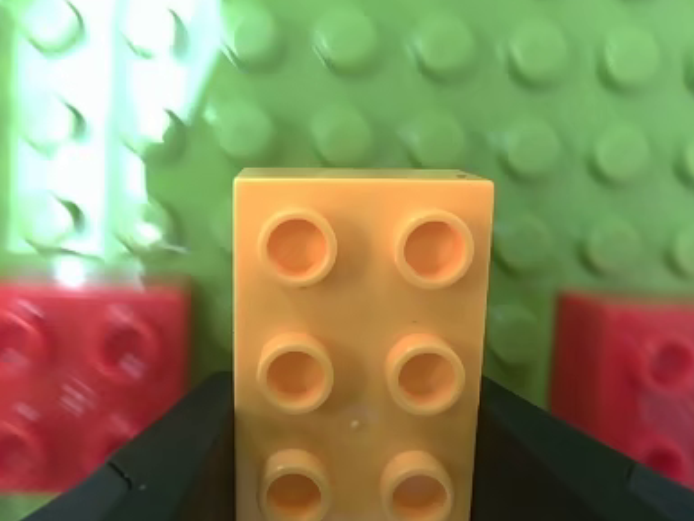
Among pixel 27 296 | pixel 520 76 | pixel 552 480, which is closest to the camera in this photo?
pixel 552 480

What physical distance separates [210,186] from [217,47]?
2.4cm

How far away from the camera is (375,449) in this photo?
0.09 m

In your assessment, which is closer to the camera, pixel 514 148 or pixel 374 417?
pixel 374 417

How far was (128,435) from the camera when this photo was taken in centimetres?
10.5

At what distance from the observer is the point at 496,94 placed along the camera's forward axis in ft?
0.42

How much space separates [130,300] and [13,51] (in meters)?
0.05

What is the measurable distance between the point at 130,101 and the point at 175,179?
15 mm

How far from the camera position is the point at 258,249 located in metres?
0.09

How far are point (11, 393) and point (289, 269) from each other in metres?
0.05

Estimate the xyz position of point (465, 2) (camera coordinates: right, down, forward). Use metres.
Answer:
(0.020, -0.044, 0.125)

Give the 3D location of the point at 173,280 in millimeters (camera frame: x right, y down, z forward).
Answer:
(-31, 4, 124)

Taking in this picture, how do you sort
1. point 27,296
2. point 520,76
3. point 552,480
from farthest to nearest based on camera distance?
point 520,76, point 27,296, point 552,480

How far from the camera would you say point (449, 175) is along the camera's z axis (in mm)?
99

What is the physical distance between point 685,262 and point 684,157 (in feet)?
0.06

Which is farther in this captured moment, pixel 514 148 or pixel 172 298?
pixel 514 148

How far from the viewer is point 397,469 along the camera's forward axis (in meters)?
0.09

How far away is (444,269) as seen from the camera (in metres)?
0.09

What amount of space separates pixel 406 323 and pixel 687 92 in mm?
76

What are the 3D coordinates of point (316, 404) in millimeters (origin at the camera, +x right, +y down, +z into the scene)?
(-4, 18, 88)

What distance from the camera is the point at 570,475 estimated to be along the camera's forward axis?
0.241 feet

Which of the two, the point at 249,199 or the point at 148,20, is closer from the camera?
the point at 249,199

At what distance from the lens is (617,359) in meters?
0.12
